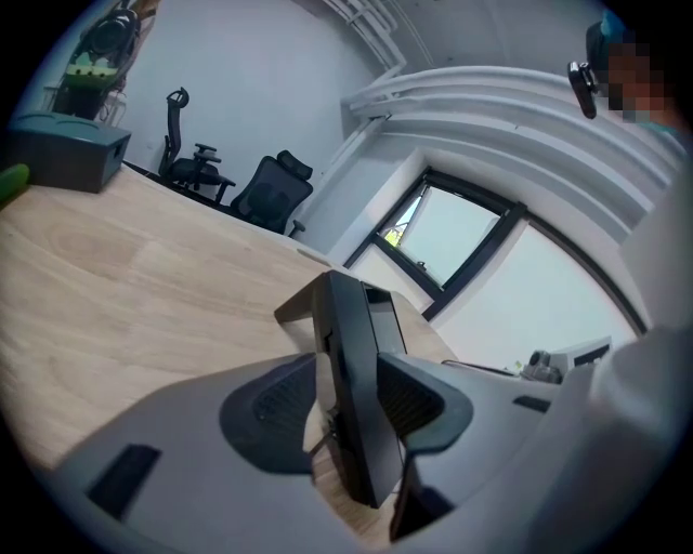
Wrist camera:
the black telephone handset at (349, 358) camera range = 4.2 inches
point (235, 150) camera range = 49.6 inches
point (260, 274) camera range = 8.8 inches
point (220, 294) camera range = 5.8 inches
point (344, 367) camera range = 4.0 inches
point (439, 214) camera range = 51.3 inches
